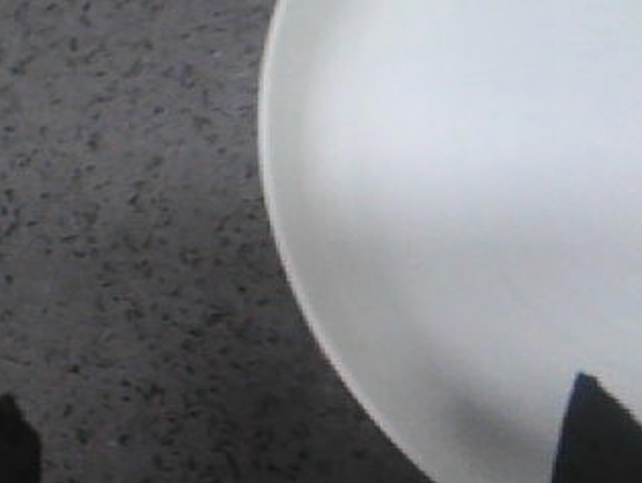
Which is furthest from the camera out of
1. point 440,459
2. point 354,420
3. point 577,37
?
point 577,37

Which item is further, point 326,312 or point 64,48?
point 64,48

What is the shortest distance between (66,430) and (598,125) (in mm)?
131

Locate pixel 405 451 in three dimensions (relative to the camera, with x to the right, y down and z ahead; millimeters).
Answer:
(15, 37, 178)

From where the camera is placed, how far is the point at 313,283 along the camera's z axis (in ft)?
0.64

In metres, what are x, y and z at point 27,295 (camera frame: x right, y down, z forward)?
(-0.064, 0.012, 0.216)

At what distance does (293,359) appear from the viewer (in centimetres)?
20.9

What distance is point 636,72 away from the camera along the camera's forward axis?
0.731 feet

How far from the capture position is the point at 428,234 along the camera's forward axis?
0.21m

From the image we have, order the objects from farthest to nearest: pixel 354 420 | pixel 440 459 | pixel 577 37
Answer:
pixel 577 37, pixel 354 420, pixel 440 459

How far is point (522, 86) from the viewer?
0.22 metres

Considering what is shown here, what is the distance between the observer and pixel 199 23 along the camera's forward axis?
234 millimetres

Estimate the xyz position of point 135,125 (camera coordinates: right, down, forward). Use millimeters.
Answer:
(-42, -26, 227)

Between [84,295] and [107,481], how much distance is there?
40 mm

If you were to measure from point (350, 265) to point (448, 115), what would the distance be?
0.140 ft

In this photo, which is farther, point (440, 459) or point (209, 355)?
point (209, 355)

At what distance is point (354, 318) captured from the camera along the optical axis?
19.8 cm

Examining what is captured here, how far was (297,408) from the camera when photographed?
0.673ft

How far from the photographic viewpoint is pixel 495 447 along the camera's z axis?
0.19 m

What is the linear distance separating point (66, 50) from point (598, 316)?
5.25 inches

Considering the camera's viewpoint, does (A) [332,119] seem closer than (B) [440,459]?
No

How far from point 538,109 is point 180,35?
0.274 ft
